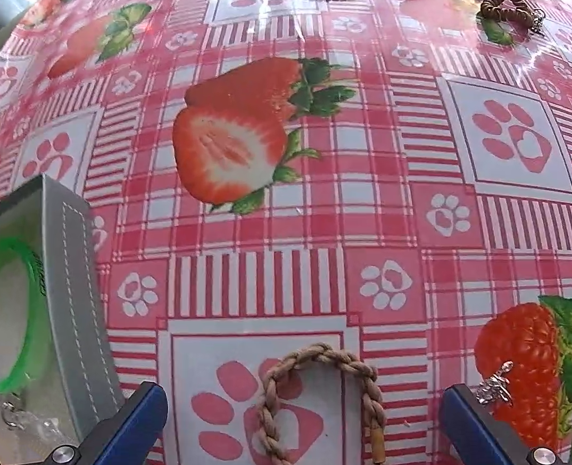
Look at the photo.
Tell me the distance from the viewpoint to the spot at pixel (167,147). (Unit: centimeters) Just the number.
14.4
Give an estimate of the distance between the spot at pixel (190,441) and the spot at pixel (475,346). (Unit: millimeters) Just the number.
117
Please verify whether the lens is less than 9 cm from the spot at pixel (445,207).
Nope.
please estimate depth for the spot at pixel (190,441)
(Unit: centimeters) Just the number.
10.3
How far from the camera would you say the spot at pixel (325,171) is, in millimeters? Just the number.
132
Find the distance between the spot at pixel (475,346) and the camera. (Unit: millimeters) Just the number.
105
